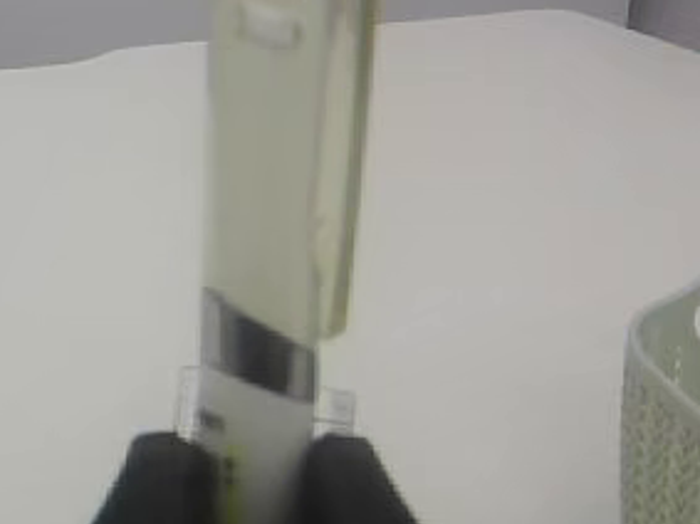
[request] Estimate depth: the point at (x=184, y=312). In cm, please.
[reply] It's roughly 48.8cm from the lens.
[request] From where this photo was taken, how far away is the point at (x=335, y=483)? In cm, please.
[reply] Depth: 10.7cm.
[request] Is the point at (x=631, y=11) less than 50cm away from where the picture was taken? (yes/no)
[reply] no
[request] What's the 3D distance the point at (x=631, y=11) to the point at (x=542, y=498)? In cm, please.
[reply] Around 90.0cm.
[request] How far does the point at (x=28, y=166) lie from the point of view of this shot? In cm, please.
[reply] It's 62.3cm away.
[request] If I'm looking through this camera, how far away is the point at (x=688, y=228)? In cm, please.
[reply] I'd estimate 60.7cm.
